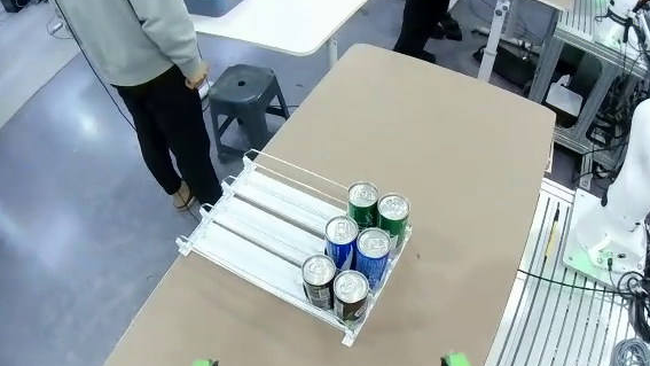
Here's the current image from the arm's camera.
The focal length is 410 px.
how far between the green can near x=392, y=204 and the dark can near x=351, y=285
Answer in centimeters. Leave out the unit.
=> 14.6
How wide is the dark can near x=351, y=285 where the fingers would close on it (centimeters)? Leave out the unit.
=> 4.6
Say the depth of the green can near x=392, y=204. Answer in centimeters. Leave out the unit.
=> 64.7
